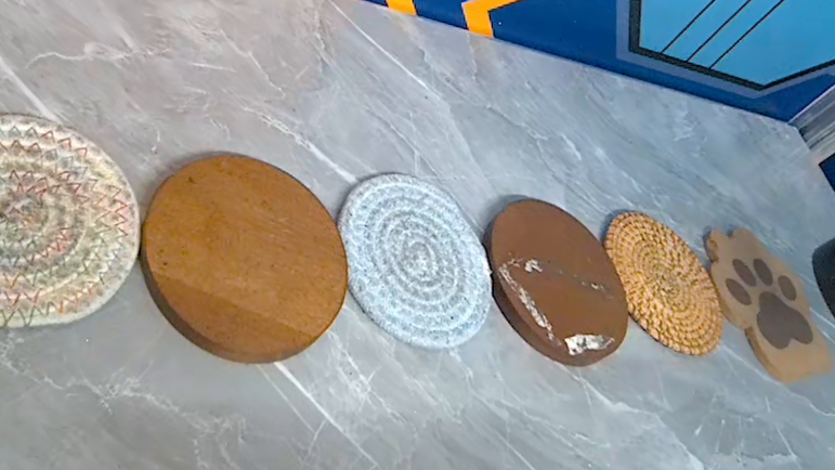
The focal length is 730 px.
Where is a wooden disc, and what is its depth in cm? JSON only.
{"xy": [240, 238], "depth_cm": 37.7}
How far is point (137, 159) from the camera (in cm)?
38.9
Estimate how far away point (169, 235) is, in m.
0.36
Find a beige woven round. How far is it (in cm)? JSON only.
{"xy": [10, 203], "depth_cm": 33.5}
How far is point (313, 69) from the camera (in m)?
0.49
